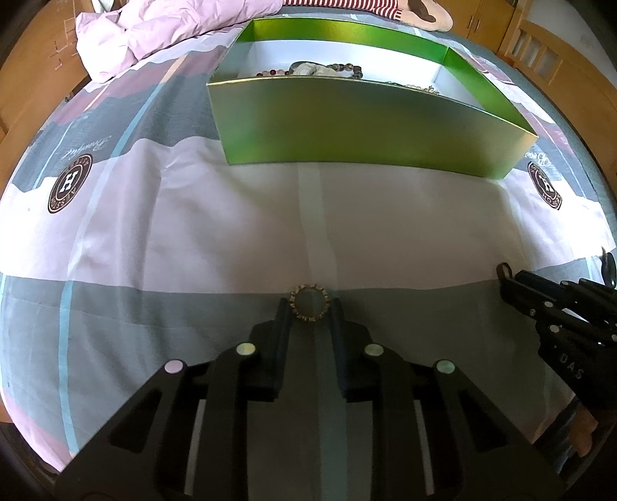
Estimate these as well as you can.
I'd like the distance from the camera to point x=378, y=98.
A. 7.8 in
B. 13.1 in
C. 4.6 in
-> C
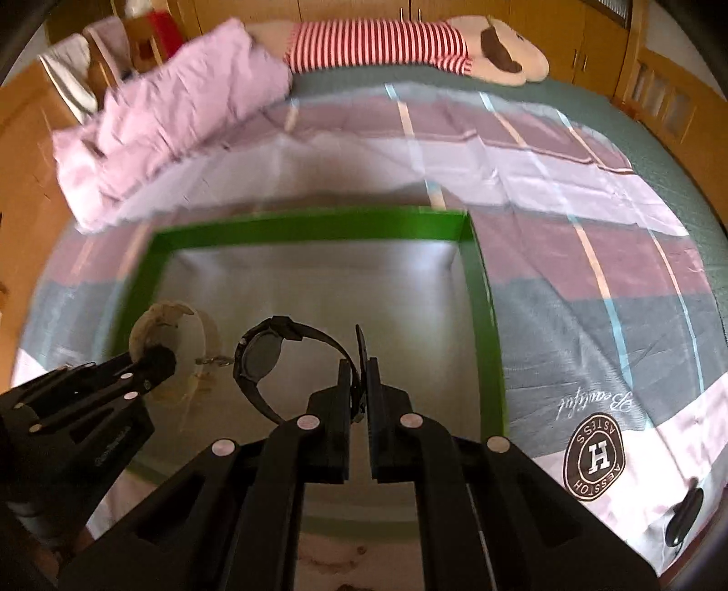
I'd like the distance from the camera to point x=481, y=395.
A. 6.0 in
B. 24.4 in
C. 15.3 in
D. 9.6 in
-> A
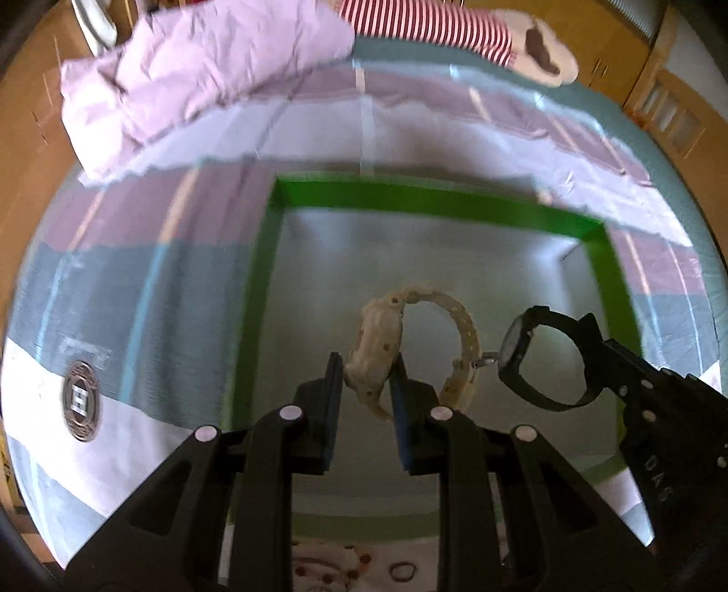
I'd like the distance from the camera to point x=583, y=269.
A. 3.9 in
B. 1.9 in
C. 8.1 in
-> C
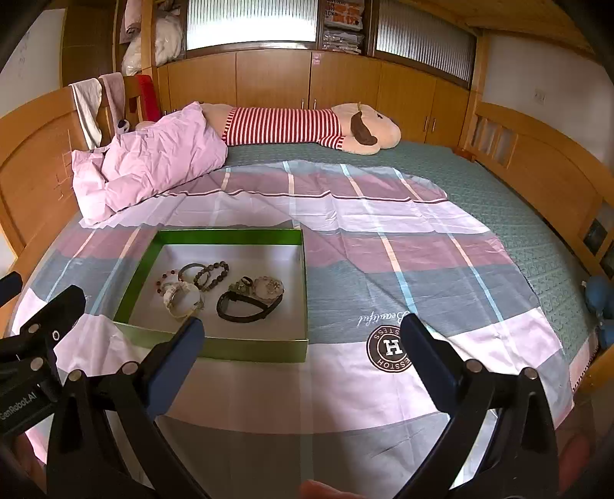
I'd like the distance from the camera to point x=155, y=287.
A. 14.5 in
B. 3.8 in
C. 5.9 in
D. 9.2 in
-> A
